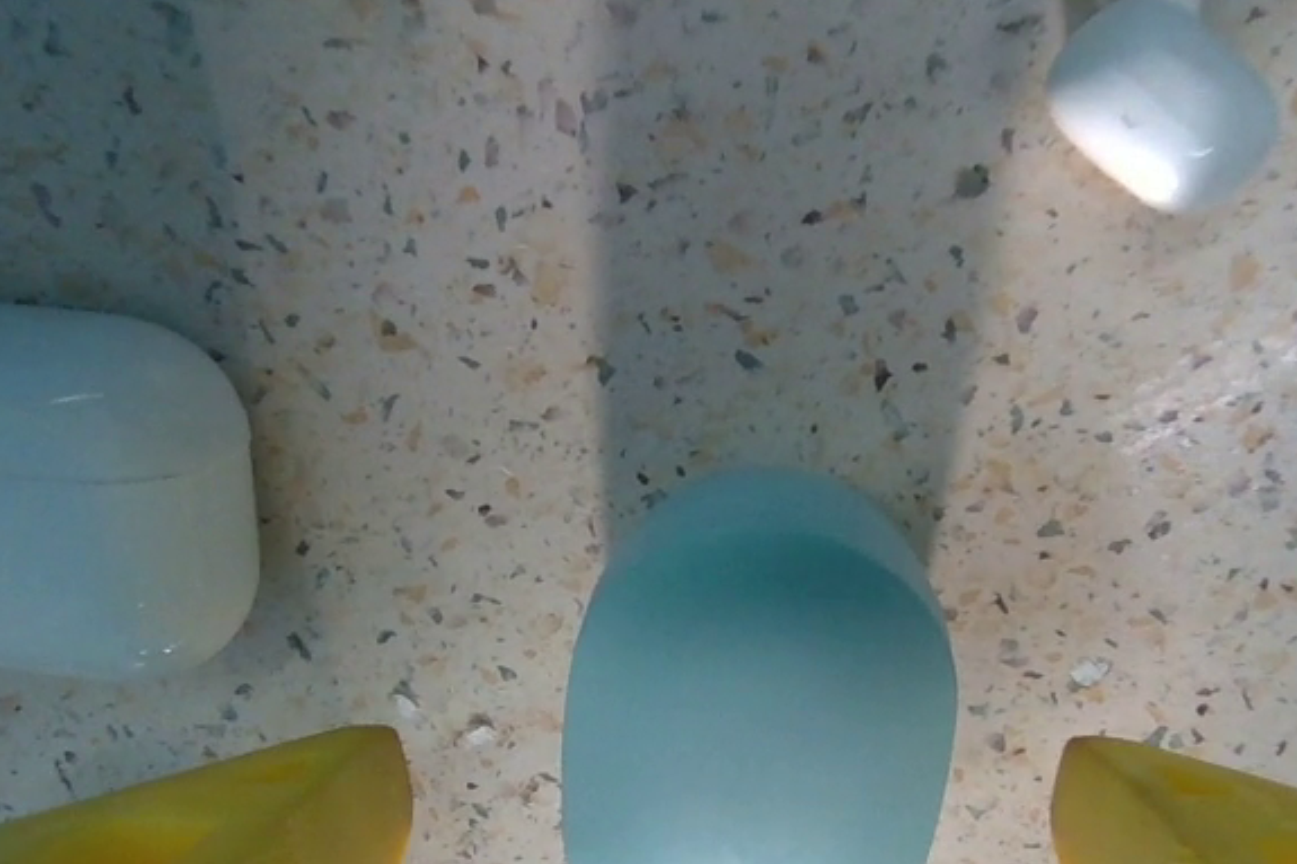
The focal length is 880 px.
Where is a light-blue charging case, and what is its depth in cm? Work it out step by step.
Pixel: (759, 662)
Endpoints: (567, 707), (950, 750)
Span in the image = √((950 − 567)² + (750 − 707)²) = 385 px
Physical span ≈ 3.9 cm
Depth = focal length × physical span ÷ span in the image = 880 × 3.9 ÷ 385 = 8.9 cm
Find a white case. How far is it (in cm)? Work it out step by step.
Pixel: (109, 492)
Endpoints: (127, 316), (127, 677)
Span in the image = 677 − 316 = 361 px
Physical span ≈ 4.1 cm
Depth = focal length × physical span ÷ span in the image = 880 × 4.1 ÷ 361 = 10.0 cm
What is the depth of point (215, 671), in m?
0.12
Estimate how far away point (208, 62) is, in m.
0.10
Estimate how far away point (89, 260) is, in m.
0.10
